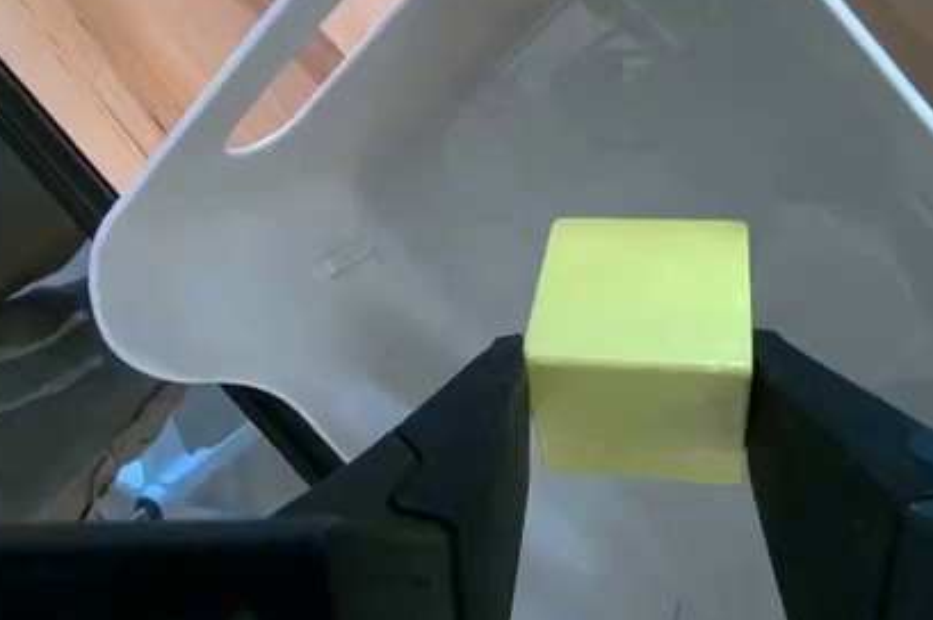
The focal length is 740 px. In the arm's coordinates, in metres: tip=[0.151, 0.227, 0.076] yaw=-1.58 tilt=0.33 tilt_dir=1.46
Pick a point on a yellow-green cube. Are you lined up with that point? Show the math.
Yellow-green cube: at (642, 349)
Where the gripper would land: (637, 366)
Error right in the picture ~ 0.003 m
Error up in the picture ~ 0.008 m
Picture right, in the arm's axes = (cos(yaw), sin(yaw)) = (cos(-1.58), sin(-1.58)) = (-0.009, -1.000)
Picture up, in the arm's axes = (-sin(yaw), cos(yaw)) = (1.000, -0.009)
Move = error right * picture right + error up * picture up = 0.003 * (-0.009, -1.000) + 0.008 * (1.000, -0.009) = (0.008, -0.003) m
Target = tip + move = (0.151, 0.227) + (0.008, -0.003) = (0.159, 0.224) m
Length of the move = sqrt(0.008**2 + (-0.003)**2) = 0.009 m
Lined up (within 0.02 m)? 0.009 < 0.02, so yes
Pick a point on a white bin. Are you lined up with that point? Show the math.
White bin: at (388, 78)
Where the gripper would land: (637, 366)
Error right in the picture ~ -0.092 m
Error up in the picture ~ 0.029 m
Picture right, in the arm's axes = (cos(yaw), sin(yaw)) = (cos(-1.58), sin(-1.58)) = (-0.009, -1.000)
Picture up, in the arm's axes = (-sin(yaw), cos(yaw)) = (1.000, -0.009)
Move = error right * picture right + error up * picture up = -0.092 * (-0.009, -1.000) + 0.029 * (1.000, -0.009) = (0.030, 0.092) m
Target = tip + move = (0.151, 0.227) + (0.030, 0.092) = (0.181, 0.319) m
Length of the move = sqrt(0.030**2 + 0.092**2) = 0.097 m
Lined up (within 0.02 m)? 0.097 >= 0.02, so no
